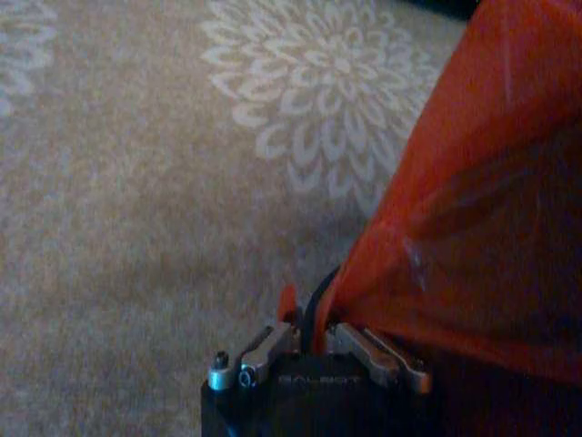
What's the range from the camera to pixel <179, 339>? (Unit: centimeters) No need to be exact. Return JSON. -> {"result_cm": 26}
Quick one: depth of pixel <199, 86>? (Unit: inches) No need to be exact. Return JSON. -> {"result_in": 15}
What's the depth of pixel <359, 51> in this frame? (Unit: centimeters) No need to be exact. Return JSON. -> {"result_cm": 53}
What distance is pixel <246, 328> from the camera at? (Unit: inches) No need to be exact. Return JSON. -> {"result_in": 11}
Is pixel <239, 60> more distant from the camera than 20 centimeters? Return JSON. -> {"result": true}
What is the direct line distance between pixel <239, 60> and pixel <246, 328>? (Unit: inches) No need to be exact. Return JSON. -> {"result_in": 11}
